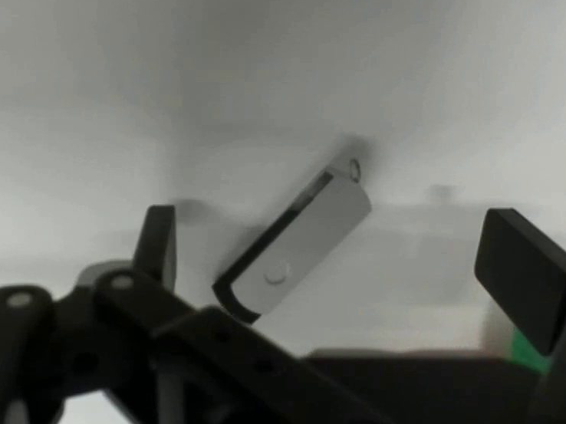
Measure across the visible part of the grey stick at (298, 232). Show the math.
Actual size ≈ 2.0 cm
Edge pixels: (280, 215), (325, 258)
Apparent size = √((325 − 280)² + (258 − 215)²) = 62 px
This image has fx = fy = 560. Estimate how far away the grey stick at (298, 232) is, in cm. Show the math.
Distance from the camera = focal length × actual size / apparent size = 560 × 2.0 / 62 = 18.1 cm
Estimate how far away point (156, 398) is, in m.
0.101
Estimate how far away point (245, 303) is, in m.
0.174
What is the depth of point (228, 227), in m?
0.169
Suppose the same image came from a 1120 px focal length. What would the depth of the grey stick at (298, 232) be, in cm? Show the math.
Distance from the camera = focal length × actual size / apparent size = 1120 × 2.0 / 62 = 36.1 cm
